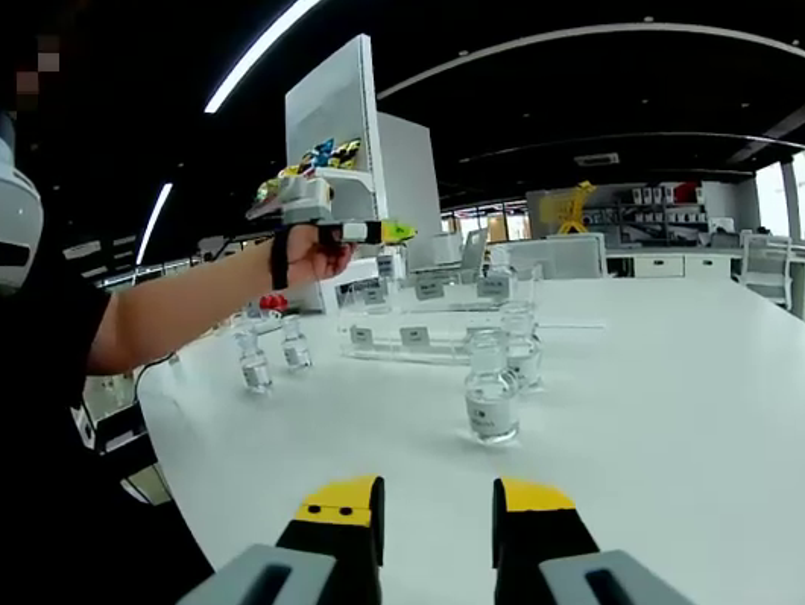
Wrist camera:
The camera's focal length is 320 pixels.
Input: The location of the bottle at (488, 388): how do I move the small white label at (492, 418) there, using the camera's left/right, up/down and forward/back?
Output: Left: 0.4 centimeters / up: 2.5 centimeters / forward: 0.1 centimeters.
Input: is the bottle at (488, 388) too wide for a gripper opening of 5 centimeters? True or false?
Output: False.
